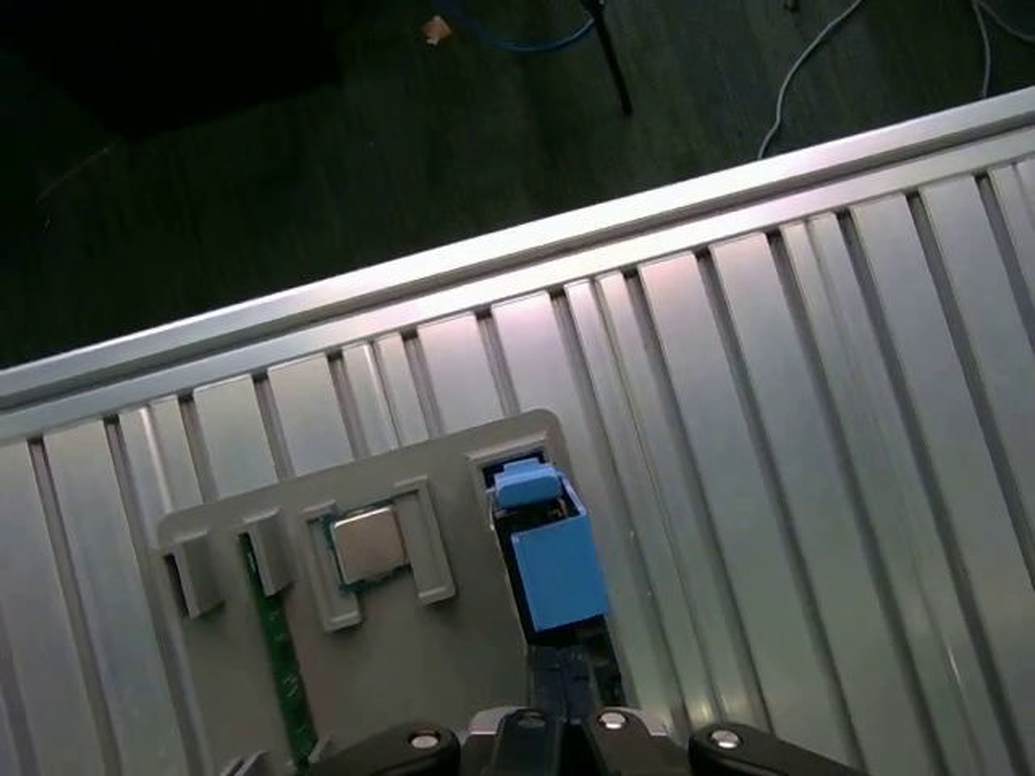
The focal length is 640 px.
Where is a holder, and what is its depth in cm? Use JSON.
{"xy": [437, 647], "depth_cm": 31.1}
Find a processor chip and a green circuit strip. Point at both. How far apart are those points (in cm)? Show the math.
Processor chip: at (363, 544), depth ≈ 30.4 cm
Green circuit strip: at (275, 647), depth ≈ 29.1 cm
Offset in the image plane ≈ 5.8 cm
Depth offset = 30.4 - 29.1 = 1.3 cm
Distance = √(offset in the image plane² + depth offset²) = √(5.8² + 1.3²) = 5.9 cm
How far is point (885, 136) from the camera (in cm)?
33.9
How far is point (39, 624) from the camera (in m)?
0.315
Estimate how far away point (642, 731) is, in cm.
11.0
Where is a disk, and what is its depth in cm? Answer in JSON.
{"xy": [547, 563], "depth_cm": 16.6}
